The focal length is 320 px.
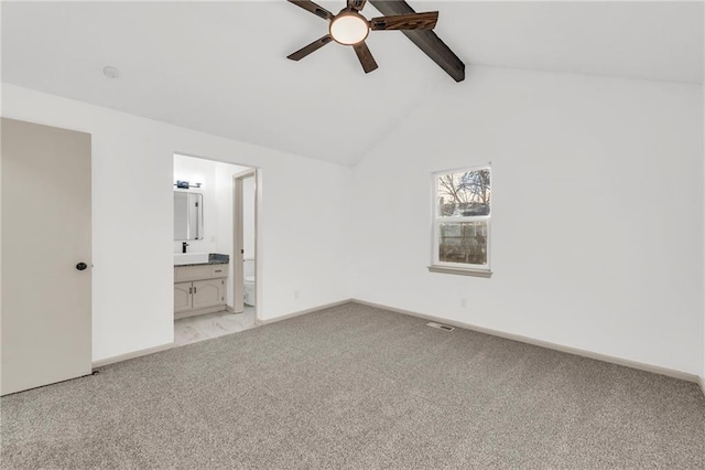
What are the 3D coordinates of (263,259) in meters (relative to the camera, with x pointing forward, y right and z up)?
(4.14, -1.16, -0.32)

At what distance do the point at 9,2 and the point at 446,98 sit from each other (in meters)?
4.01

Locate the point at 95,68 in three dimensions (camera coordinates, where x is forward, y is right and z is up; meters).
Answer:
(2.50, -2.03, 1.31)

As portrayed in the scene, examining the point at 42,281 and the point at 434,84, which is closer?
the point at 42,281

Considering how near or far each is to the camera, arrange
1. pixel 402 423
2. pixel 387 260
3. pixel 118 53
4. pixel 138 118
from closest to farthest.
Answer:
1. pixel 402 423
2. pixel 118 53
3. pixel 138 118
4. pixel 387 260

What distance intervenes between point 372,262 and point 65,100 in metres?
3.96

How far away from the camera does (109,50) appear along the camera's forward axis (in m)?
2.39

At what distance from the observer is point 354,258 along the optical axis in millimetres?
5332

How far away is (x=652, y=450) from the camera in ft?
5.85

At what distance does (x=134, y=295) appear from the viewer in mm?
3064

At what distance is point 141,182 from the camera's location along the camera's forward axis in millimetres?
3068

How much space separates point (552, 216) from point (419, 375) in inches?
84.6

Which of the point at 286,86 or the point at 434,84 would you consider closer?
the point at 286,86

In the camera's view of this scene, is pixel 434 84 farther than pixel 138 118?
Yes

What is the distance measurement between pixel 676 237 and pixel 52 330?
5.20m

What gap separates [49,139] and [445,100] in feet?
13.4

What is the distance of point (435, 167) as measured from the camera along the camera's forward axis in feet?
14.0

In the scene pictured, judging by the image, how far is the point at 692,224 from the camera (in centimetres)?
259

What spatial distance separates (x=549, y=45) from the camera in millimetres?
2768

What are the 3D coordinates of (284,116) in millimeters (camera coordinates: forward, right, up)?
(3693, -793, 1386)

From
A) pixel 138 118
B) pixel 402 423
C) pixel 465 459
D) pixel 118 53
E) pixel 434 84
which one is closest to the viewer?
pixel 465 459

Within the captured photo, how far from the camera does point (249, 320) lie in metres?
4.34

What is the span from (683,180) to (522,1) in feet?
6.50
